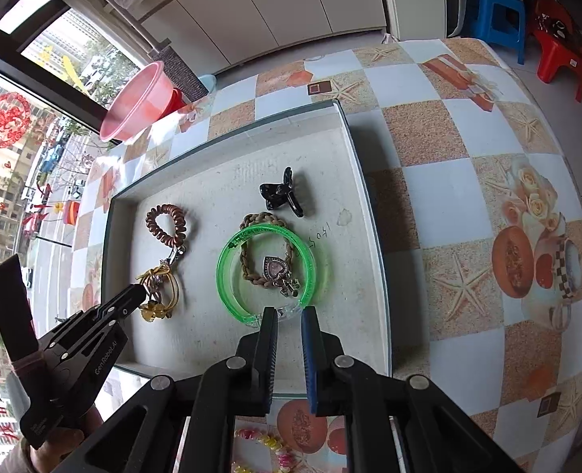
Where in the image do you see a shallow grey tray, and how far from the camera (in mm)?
[357, 171], 161 mm

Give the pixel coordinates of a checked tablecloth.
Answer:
[454, 203]

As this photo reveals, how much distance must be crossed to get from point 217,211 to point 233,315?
3.85 inches

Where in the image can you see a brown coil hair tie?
(166, 228)

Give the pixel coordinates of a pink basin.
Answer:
[139, 101]

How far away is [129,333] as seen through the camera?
0.229 m

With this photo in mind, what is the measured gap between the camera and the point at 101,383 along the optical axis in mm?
100

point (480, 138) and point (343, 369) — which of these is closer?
point (343, 369)

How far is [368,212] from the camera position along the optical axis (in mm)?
147

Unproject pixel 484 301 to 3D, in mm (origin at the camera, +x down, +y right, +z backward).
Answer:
(42, 135, -129)

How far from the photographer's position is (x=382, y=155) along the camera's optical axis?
0.602 feet

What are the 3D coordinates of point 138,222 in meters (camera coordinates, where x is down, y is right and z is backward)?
(-0.020, -0.189, -0.266)

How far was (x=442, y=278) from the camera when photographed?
5.74 inches

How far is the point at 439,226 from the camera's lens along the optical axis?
0.507 ft

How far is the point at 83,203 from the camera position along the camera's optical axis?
0.342 m

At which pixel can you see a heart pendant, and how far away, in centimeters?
(274, 268), 17.4 centimeters

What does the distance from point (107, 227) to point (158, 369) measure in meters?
0.180

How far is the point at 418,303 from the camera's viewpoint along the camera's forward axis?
0.148 meters

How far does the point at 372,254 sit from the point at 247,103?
21.8 centimetres

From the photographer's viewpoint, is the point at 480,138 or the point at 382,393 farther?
the point at 480,138

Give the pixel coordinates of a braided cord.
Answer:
[259, 218]

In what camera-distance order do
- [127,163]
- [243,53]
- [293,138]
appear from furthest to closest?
[243,53], [127,163], [293,138]

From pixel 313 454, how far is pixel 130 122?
0.960 m
